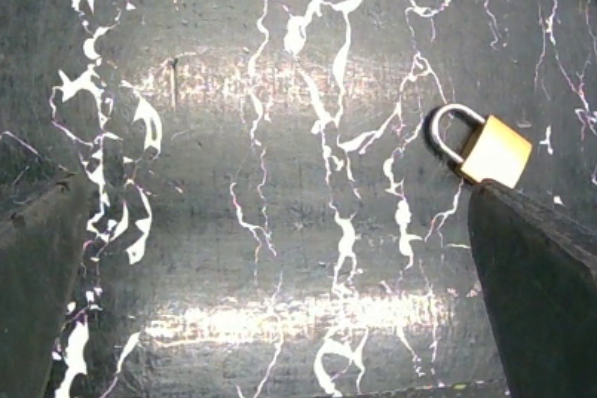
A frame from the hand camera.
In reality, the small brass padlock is 35 mm wide.
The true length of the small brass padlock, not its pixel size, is 57 mm.
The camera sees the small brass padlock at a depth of 344 mm.
